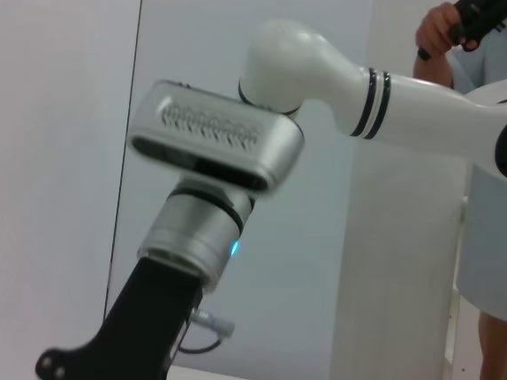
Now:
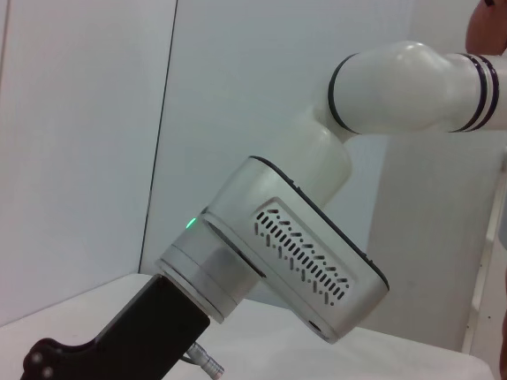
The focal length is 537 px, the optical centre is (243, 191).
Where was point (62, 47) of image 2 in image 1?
[13, 123]
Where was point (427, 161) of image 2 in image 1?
[389, 215]
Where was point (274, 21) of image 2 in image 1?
[230, 89]
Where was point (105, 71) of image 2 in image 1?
[60, 144]
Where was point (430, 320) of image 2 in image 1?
[405, 377]
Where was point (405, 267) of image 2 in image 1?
[376, 323]
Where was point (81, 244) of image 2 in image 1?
[36, 326]
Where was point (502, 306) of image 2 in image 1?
[474, 357]
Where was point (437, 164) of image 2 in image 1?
[398, 218]
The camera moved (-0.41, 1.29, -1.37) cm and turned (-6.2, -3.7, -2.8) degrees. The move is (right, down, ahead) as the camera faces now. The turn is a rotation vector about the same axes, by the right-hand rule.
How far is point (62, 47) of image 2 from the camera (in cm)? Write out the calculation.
In image 1: (13, 123)
Lens distortion: small
Corrected for the turn = (13, 123) rotated by (6.2, 3.7, 2.8) degrees = (54, 55)
Disparity in x = 54 − 62 = -8 px, too small to triangulate
Depth ≈ 64.3 cm
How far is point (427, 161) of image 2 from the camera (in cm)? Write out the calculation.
In image 1: (389, 215)
Lens distortion: small
Corrected for the turn = (389, 215) rotated by (6.2, 3.7, 2.8) degrees = (427, 165)
Disparity in y = 165 − 161 = 4 px, too small to triangulate
Depth ≈ 191.0 cm
